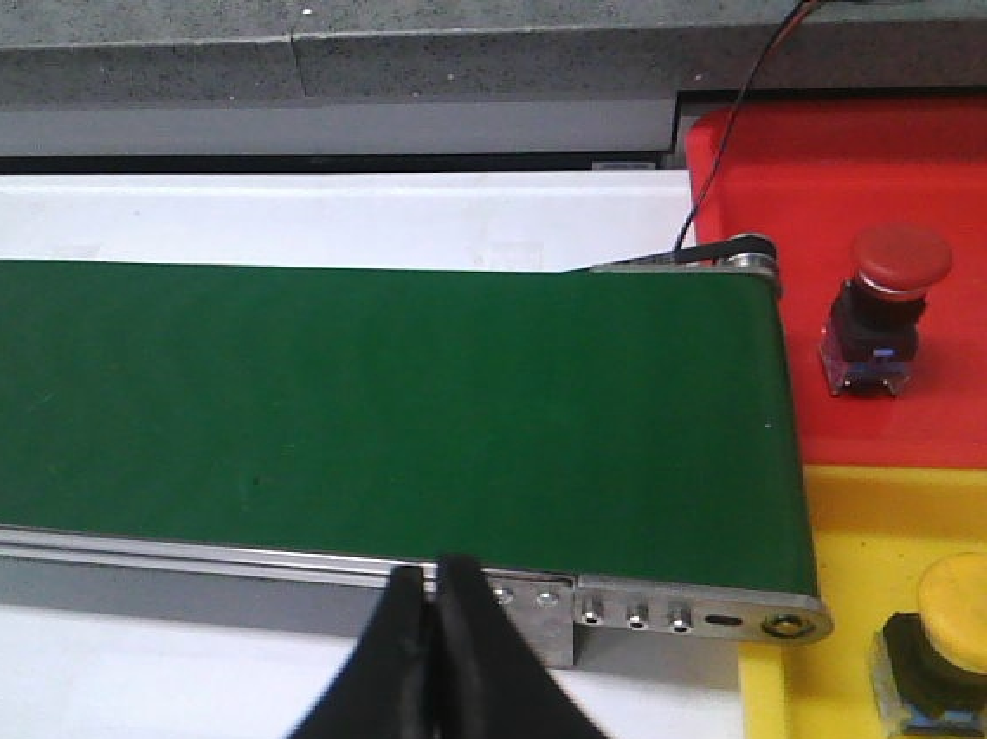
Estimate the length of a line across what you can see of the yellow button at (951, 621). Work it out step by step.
Physical size ~ 3.2 cm
Endpoints: (951, 556), (951, 661)
Size in pixels = 661 - 556 = 105 px
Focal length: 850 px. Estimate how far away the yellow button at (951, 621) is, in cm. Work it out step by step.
Distance from the camera = focal length * physical size / size in pixels = 850 * 3.2 / 105 = 25.9 cm
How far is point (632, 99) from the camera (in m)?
0.496
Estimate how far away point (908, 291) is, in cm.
34.8
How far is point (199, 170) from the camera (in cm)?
59.1
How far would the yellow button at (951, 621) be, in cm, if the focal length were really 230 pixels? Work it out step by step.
Distance from the camera = focal length * physical size / size in pixels = 230 * 3.2 / 105 = 7.0 cm
